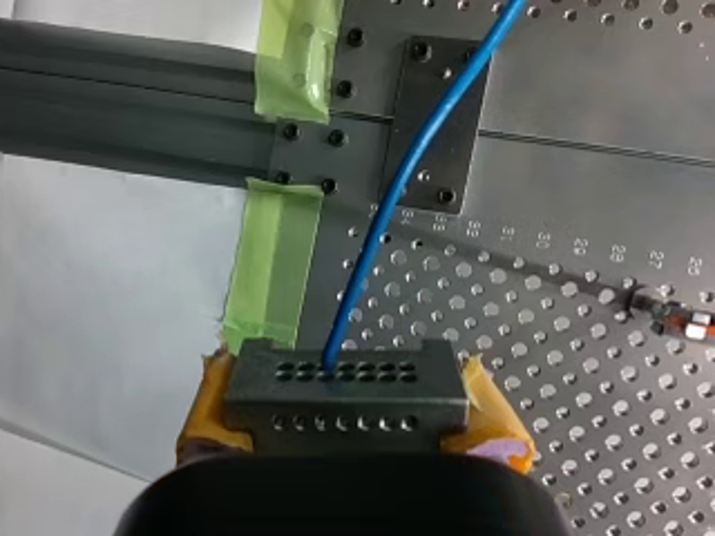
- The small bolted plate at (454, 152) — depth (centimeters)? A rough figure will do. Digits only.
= 40
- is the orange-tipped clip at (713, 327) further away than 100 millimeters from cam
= Yes
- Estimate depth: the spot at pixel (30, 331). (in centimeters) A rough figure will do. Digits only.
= 47
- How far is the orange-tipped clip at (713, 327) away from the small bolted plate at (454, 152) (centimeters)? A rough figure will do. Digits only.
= 20
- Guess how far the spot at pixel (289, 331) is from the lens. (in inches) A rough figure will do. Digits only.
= 17
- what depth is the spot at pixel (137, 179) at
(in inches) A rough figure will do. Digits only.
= 18
